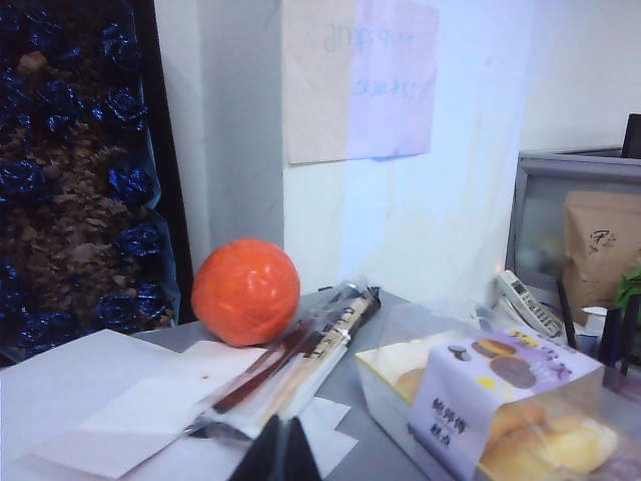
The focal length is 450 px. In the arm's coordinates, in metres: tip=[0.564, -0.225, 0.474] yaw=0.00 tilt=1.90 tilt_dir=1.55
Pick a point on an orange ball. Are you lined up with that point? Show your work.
Orange ball: pixel (245, 291)
Going straight down, the gripper lands: below the picture
Error right in the picture ≈ -0.047 m
Error up in the picture ≈ 0.204 m
Picture right, in the arm's axes = (cos(yaw), sin(yaw)) = (cos(0.00), sin(0.00)) = (1.000, 0.000)
Picture up, in the arm's axes = (-sin(yaw), cos(yaw)) = (0.000, 1.000)
Move = error right × picture right + error up × picture up = -0.047 × (1.000, 0.000) + 0.204 × (0.000, 1.000) = (-0.047, 0.204) m
Target = tip + move = (0.564, -0.225) + (-0.047, 0.204) = (0.517, -0.021) m
Length of the move = √((-0.047)² + 0.204²) = 0.209 m
Lined up (within 0.02 m)? 0.209 ≥ 0.02, so no
